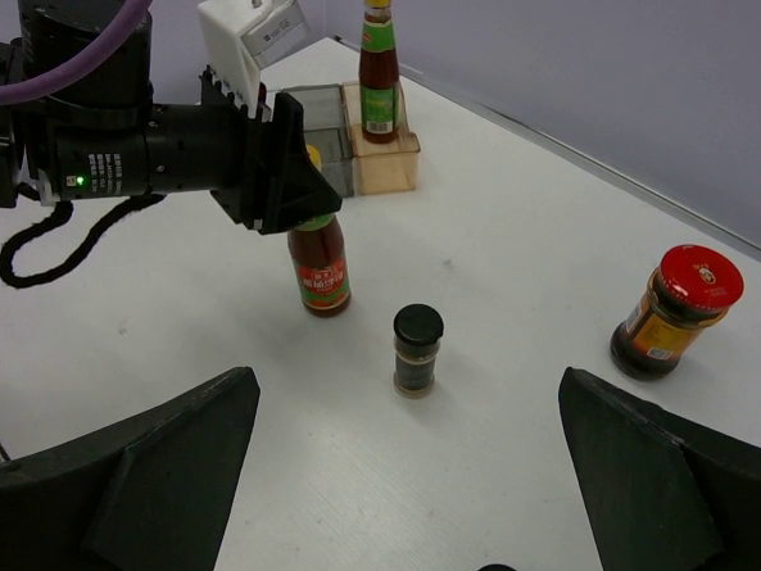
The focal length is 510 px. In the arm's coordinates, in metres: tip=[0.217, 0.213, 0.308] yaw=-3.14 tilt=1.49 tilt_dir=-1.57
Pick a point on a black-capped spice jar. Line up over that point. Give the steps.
Black-capped spice jar: pixel (418, 323)
Spot straight below the gripper: (400, 563)
Error right in the picture ≈ 0.012 m
Error up in the picture ≈ 0.160 m
Picture right, in the arm's axes = (cos(yaw), sin(yaw)) = (cos(-3.14), sin(-3.14)) = (-1.000, -0.002)
Picture up, in the arm's axes = (-sin(yaw), cos(yaw)) = (0.002, -1.000)
Move = error right × picture right + error up × picture up = 0.012 × (-1.000, -0.002) + 0.160 × (0.002, -1.000) = (-0.012, -0.160) m
Target = tip + move = (0.217, 0.213) + (-0.012, -0.160) = (0.205, 0.053) m
Distance to move = √((-0.012)² + (-0.160)²) = 0.160 m
Lined up to begin with (within 0.02 m)? 0.160 ≥ 0.02, so no
